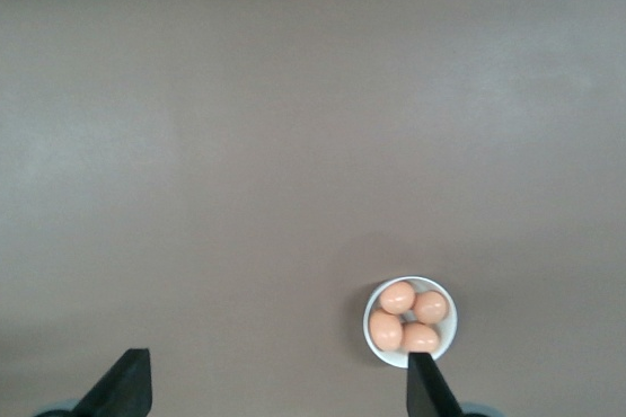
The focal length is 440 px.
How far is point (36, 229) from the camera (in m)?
0.56
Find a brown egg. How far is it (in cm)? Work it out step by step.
Pixel: (385, 327)
Endpoints: (385, 312), (385, 349)
Size in the image = 349 - 312 = 37 px
Physical size ≈ 4.6 cm
Depth = focal length * physical size / size in the image = 440 * 4.6 / 37 = 54.7 cm
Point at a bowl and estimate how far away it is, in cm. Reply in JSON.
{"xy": [397, 357], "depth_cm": 55.0}
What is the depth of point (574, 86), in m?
0.59
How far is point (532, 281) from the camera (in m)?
0.60
